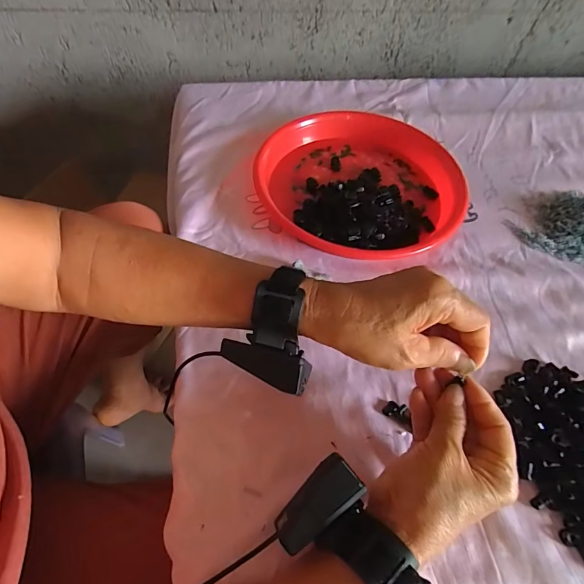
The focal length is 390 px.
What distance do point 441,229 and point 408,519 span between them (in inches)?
13.01

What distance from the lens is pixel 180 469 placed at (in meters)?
0.308

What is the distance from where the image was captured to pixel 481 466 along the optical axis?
0.280 meters

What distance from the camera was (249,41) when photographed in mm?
785

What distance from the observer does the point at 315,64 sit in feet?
2.780

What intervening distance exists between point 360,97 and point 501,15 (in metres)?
0.406

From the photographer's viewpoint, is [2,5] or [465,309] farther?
[2,5]

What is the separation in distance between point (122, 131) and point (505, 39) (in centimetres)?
80.5

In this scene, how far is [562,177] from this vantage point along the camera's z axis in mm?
586

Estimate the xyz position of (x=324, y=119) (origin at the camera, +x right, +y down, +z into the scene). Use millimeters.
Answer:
(39, -232, 570)

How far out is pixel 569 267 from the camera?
491 mm

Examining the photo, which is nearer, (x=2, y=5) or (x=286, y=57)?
(x=2, y=5)

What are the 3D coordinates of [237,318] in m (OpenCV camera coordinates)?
(-0.044, 0.022, 0.299)

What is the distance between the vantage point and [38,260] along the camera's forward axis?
264 mm

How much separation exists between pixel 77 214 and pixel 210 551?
281mm

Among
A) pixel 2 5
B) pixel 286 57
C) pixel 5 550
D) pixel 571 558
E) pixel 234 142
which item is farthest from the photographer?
pixel 286 57

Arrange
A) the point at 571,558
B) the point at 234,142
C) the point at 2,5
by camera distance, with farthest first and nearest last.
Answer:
1. the point at 2,5
2. the point at 234,142
3. the point at 571,558

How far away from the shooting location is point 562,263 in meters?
0.492

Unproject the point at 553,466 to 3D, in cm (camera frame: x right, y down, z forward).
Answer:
(21.8, 15.0, 34.3)

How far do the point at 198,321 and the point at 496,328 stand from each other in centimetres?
31.2

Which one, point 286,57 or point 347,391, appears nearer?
point 347,391

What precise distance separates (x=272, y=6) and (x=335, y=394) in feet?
2.347

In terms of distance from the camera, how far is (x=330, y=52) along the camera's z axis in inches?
32.87
